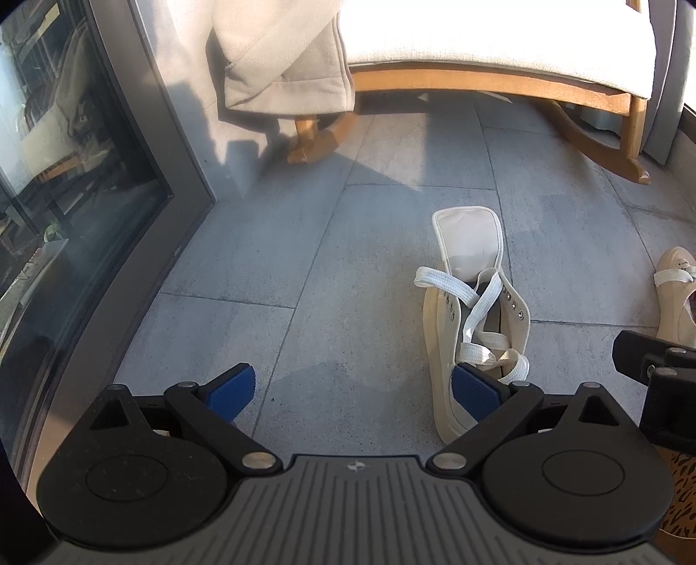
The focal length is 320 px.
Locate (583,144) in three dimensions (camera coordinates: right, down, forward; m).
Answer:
(0.547, -0.345, 0.576)

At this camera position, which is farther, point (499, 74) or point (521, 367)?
point (499, 74)

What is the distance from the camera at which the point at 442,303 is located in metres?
0.347

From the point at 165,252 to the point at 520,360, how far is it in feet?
1.959

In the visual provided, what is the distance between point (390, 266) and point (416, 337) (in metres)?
0.127

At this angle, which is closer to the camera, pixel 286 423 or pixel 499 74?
pixel 286 423

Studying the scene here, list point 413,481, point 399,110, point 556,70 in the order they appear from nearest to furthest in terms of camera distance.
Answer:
point 413,481, point 556,70, point 399,110

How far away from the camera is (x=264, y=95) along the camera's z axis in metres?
0.430

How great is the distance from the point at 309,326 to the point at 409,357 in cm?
14.2

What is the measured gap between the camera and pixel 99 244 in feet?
1.355

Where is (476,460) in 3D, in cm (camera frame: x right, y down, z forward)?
(2.5, 3.5, 5.7)

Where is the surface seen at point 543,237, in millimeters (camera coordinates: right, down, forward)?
(317, -88, 475)

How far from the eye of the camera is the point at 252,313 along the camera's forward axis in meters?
0.466

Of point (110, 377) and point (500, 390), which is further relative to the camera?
point (110, 377)

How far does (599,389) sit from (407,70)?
20.18 inches

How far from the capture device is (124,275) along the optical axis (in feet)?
1.472

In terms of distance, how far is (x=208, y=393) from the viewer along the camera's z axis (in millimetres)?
103

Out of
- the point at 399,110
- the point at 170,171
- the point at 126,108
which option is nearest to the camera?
the point at 126,108

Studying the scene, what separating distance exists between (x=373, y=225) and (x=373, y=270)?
10.1 cm

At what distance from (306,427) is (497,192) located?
0.522 metres

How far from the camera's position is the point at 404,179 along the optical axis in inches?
24.47

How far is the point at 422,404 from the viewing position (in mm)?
348

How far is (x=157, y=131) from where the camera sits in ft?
1.540
